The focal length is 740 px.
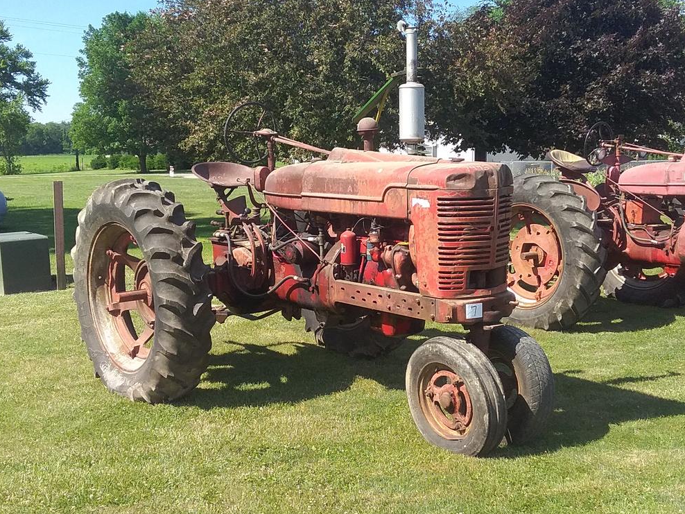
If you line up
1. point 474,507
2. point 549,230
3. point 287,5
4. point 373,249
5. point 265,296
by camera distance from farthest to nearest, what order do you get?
point 287,5 > point 549,230 > point 265,296 > point 373,249 > point 474,507

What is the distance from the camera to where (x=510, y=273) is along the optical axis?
24.6 feet

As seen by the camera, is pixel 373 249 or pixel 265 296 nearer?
pixel 373 249

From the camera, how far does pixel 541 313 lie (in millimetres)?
6848

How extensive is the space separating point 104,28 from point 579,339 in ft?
179

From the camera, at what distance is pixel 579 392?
5.01 m

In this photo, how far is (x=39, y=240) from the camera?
28.2ft

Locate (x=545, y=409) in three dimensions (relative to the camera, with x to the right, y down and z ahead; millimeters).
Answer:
(1091, 821, 3970)

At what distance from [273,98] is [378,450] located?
9.86 metres

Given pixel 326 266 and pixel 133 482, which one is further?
pixel 326 266

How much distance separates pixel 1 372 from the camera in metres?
5.53

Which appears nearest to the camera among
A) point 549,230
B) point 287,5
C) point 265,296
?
point 265,296

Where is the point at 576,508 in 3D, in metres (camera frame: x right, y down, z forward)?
(1.08, 1.16, 3.40)

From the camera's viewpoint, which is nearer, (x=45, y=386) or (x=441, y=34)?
(x=45, y=386)

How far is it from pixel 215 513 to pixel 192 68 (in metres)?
13.6

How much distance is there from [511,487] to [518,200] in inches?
161

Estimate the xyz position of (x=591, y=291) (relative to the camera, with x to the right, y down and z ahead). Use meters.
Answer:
(2.24, 0.31, 6.68)

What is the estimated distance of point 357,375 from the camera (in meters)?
5.45

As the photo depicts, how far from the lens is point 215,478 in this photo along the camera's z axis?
3.74 metres

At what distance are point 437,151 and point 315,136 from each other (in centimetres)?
2133

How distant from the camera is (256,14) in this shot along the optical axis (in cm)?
1312

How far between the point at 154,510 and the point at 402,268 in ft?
6.17

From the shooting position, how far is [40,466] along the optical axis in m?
3.89
